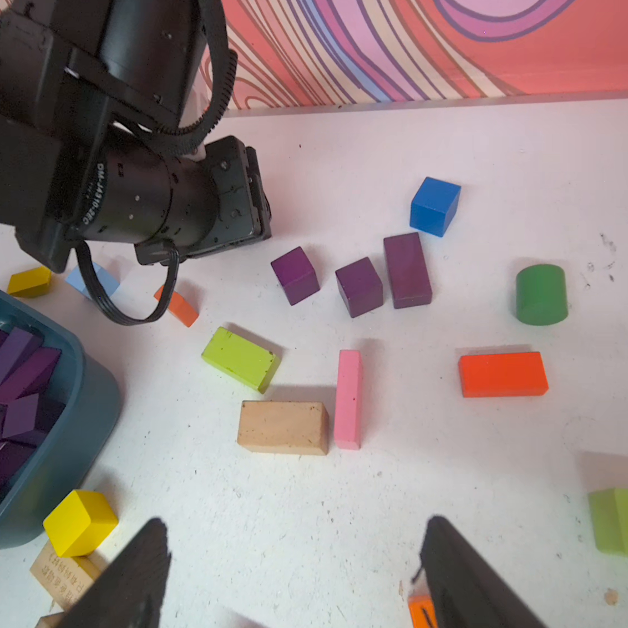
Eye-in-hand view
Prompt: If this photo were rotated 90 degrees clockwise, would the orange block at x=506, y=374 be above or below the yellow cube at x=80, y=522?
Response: below

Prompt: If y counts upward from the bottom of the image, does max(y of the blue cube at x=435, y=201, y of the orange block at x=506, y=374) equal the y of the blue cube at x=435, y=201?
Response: yes

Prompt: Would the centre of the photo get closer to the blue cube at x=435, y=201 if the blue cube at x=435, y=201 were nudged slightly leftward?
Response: yes

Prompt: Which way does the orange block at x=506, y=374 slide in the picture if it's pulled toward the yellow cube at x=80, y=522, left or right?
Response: left

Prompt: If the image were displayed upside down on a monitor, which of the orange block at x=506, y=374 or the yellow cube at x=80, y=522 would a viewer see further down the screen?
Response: the orange block

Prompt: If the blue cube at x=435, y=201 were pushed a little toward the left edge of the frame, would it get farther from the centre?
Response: no

